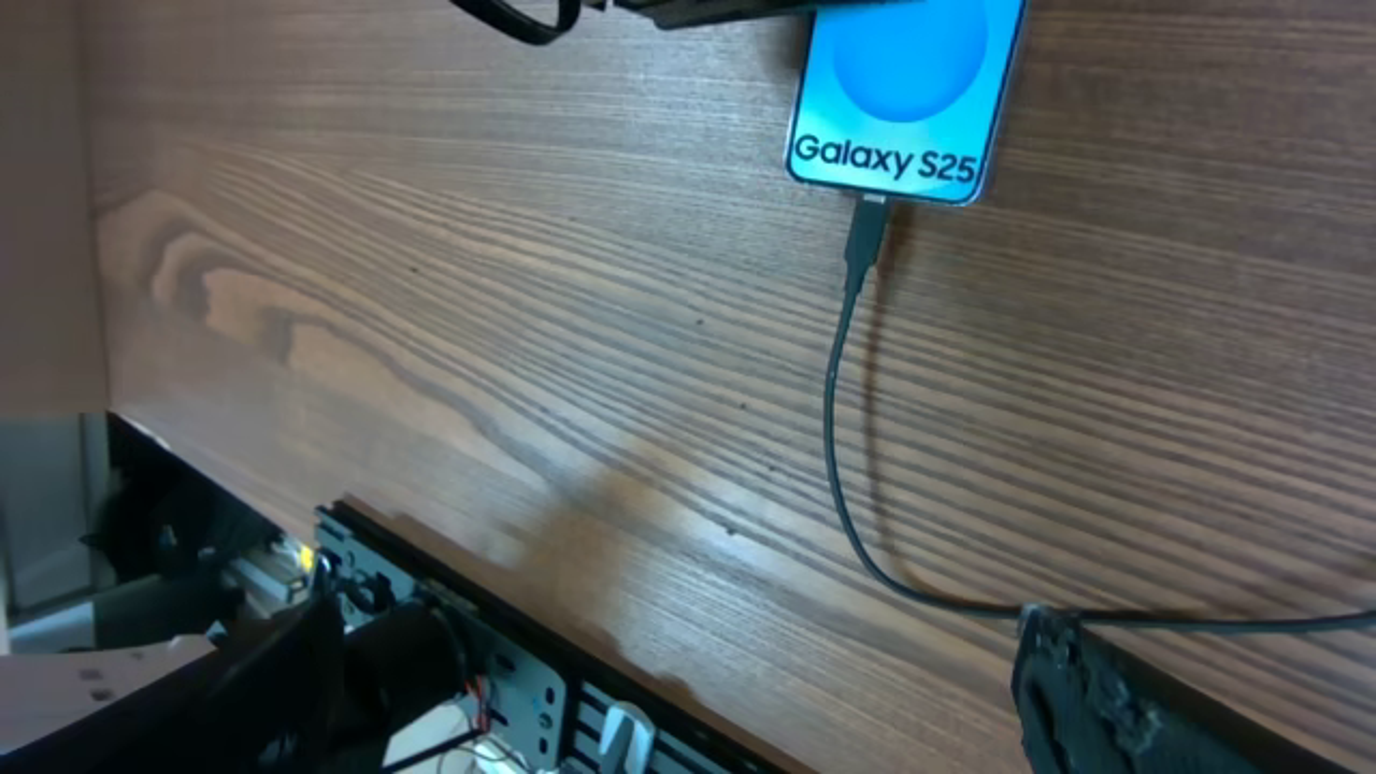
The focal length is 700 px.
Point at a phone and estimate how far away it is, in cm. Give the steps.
Pixel: (910, 61)
Edge pixels: (804, 73), (999, 104)
Apparent size = √((999 − 804)² + (104 − 73)²) = 197 px
True size ≈ 7.2 cm
Depth = focal length × true size ÷ apparent size = 700 × 7.2 ÷ 197 = 25.6 cm
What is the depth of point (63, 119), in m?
0.61
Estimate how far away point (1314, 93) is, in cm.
20.1
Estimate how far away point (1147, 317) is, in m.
0.23
